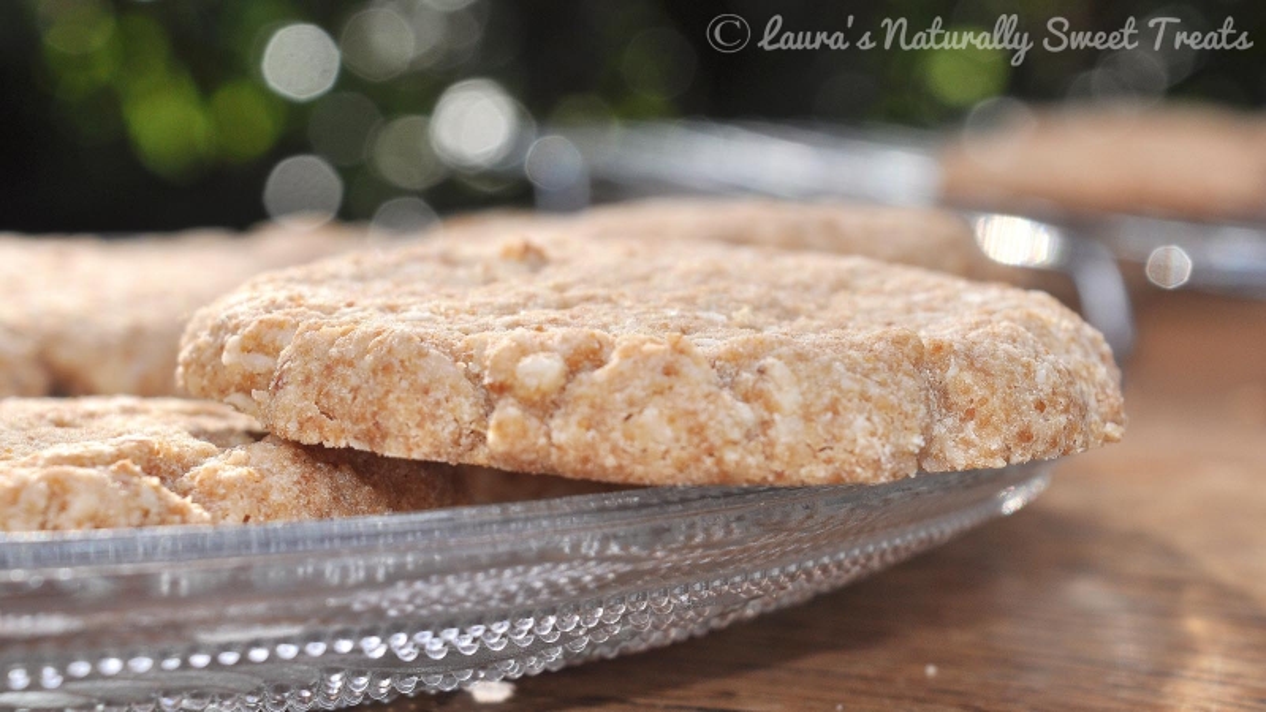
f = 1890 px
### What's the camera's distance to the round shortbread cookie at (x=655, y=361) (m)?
0.136 metres

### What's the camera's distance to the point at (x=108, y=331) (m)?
0.169 metres

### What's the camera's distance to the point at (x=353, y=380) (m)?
0.139 metres

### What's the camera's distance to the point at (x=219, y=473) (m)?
0.139 metres

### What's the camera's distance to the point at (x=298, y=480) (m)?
0.141 metres

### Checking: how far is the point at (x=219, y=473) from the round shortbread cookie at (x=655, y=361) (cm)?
3.3 centimetres

